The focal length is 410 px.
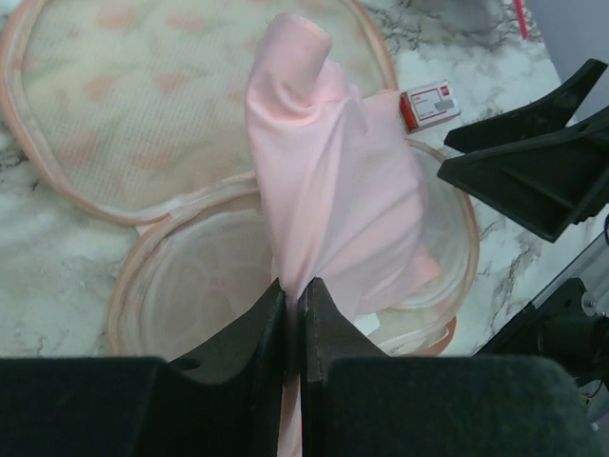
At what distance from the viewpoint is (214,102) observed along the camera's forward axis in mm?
298

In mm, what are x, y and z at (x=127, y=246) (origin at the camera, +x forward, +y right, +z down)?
(275, -117, 12)

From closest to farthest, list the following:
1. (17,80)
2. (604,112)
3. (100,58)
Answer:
(604,112) < (17,80) < (100,58)

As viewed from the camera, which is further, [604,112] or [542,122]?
[542,122]

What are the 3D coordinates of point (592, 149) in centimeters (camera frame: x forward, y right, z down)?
(22.4, 16.0, -4.4)

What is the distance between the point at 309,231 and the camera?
134 mm

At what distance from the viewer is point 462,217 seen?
382 millimetres

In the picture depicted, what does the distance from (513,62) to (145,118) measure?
46.1 centimetres

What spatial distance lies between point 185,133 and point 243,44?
0.304 feet

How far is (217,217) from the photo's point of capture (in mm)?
284

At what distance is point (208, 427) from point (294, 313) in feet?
0.20

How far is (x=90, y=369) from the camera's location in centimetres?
3.4

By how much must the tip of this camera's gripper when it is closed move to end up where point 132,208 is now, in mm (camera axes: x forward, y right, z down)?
(120, -108, -33)

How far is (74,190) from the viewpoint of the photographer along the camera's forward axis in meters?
0.26

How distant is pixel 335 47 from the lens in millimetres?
383

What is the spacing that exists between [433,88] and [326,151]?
322 mm

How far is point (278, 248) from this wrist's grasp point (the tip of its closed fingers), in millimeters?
24

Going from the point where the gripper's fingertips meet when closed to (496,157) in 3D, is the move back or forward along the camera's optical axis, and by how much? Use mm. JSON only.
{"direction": "forward", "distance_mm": 97}

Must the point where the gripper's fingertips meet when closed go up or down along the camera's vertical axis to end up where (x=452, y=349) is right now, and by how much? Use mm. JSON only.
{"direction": "down", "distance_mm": 96}

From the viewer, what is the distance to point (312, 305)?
0.11m

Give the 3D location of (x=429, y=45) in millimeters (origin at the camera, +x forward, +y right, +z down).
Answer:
(447, 137, -200)

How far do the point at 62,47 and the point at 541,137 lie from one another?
0.31 meters

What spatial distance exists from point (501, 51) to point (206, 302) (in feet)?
1.55

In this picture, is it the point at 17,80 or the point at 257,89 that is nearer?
the point at 257,89

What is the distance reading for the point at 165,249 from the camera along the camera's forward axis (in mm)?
261

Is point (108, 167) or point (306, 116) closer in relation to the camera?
point (306, 116)

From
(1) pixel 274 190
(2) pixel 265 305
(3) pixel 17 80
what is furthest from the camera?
(3) pixel 17 80
